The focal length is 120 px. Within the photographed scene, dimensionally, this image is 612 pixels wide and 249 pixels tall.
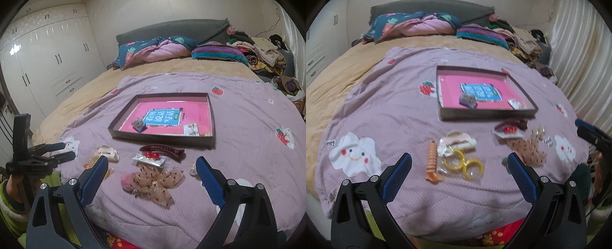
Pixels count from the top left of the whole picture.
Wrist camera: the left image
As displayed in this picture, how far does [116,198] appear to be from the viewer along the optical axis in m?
0.21

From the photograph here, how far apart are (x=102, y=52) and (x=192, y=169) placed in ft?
10.45

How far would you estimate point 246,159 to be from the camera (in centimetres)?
19.8

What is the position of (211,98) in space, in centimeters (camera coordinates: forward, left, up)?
(41.5, -23.3, 10.8)

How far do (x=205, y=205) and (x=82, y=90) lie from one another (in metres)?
1.44

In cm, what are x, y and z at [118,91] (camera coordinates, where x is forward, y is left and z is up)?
(65.0, 19.8, 20.4)

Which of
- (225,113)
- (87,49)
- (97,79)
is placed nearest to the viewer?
(225,113)

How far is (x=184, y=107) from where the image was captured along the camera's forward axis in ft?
1.35

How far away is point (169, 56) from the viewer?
117.9 cm

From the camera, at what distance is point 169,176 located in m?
0.22

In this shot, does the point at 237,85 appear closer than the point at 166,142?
No

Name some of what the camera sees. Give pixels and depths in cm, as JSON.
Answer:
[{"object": "dotted bow", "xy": [156, 183], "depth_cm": 20.0}, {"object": "brown clip", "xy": [165, 151], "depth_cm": 26.9}, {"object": "tray", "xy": [160, 139], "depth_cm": 29.2}]

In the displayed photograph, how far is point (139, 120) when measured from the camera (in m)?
0.37

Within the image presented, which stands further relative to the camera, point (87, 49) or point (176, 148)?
point (87, 49)

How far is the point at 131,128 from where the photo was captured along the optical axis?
15.23 inches

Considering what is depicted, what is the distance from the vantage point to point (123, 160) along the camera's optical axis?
0.29 m

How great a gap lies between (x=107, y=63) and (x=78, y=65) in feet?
2.73

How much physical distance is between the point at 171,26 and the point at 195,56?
1103 millimetres
